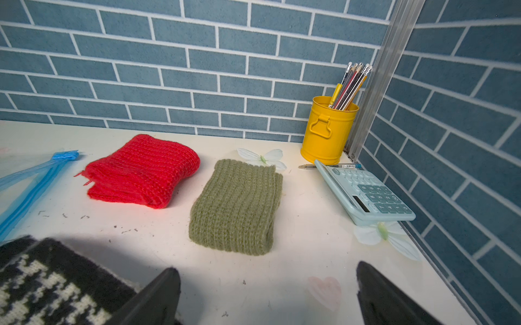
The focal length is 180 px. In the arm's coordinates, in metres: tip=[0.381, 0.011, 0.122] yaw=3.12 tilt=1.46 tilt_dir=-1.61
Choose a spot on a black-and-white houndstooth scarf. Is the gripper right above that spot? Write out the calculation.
Black-and-white houndstooth scarf: at (57, 289)
Going straight down, the gripper lands: below the picture
Offset right in the picture: about -0.149 m
Offset up in the picture: about 0.015 m
Picture right, in the arm's axes = (cos(yaw), sin(yaw)) = (cos(3.12), sin(3.12)) = (-1.000, 0.022)
Picture up, in the arm's axes = (-sin(yaw), cos(yaw)) = (-0.022, -1.000)
Move = offset right * picture right + offset up * picture up = -0.149 * (-1.000, 0.022) + 0.015 * (-0.022, -1.000) = (0.149, -0.018) m
Target = tip + move = (0.381, 0.011) + (0.149, -0.018) = (0.530, -0.007) m
Length of the move = sqrt(0.149^2 + (-0.018)^2) = 0.150 m
Lined up (within 0.02 m)? 0.150 >= 0.02, so no
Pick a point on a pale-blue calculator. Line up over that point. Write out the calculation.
Pale-blue calculator: at (371, 204)
Going straight down, the gripper lands: below the picture
Offset right in the picture: about 0.183 m
Offset up in the picture: about 0.162 m
Picture right, in the arm's axes = (cos(yaw), sin(yaw)) = (cos(3.12), sin(3.12)) = (-1.000, 0.022)
Picture up, in the arm's axes = (-sin(yaw), cos(yaw)) = (-0.022, -1.000)
Move = offset right * picture right + offset up * picture up = 0.183 * (-1.000, 0.022) + 0.162 * (-0.022, -1.000) = (-0.187, -0.158) m
Target = tip + move = (0.381, 0.011) + (-0.187, -0.158) = (0.194, -0.147) m
Length of the move = sqrt((-0.187)^2 + (-0.158)^2) = 0.245 m
Already lined up (within 0.02 m)? 0.245 >= 0.02, so no
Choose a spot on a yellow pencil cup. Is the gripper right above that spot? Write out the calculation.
Yellow pencil cup: at (330, 123)
Going straight down, the gripper lands: below the picture
Offset right in the picture: about 0.134 m
Offset up in the picture: about 0.294 m
Picture right, in the arm's axes = (cos(yaw), sin(yaw)) = (cos(3.12), sin(3.12)) = (-1.000, 0.022)
Picture up, in the arm's axes = (-sin(yaw), cos(yaw)) = (-0.022, -1.000)
Move = offset right * picture right + offset up * picture up = 0.134 * (-1.000, 0.022) + 0.294 * (-0.022, -1.000) = (-0.140, -0.291) m
Target = tip + move = (0.381, 0.011) + (-0.140, -0.291) = (0.241, -0.280) m
Length of the move = sqrt((-0.140)^2 + (-0.291)^2) = 0.323 m
Lined up (within 0.02 m)? 0.323 >= 0.02, so no
